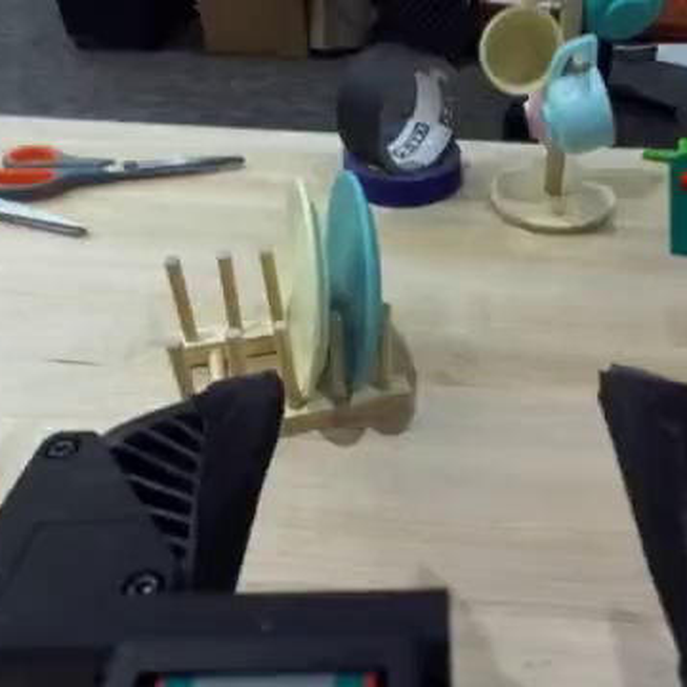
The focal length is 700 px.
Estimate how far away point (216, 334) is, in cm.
41.2
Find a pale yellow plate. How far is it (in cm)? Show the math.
Position in the image: (308, 245)
Edge pixels: (296, 182), (311, 391)
Size in pixels = √((311 - 296)² + (391 - 182)²) = 210 px
Real size ≈ 10.3 cm
Distance = focal length × real size / size in pixels = 700 × 10.3 / 210 = 34.3 cm
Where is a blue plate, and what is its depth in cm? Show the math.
Position in the image: (355, 279)
Edge pixels: (346, 172), (362, 385)
Size in pixels = √((362 - 346)² + (385 - 172)²) = 214 px
Real size ≈ 10.8 cm
Distance = focal length × real size / size in pixels = 700 × 10.8 / 214 = 35.3 cm
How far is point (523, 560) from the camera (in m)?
0.328
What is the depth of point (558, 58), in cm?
45.0
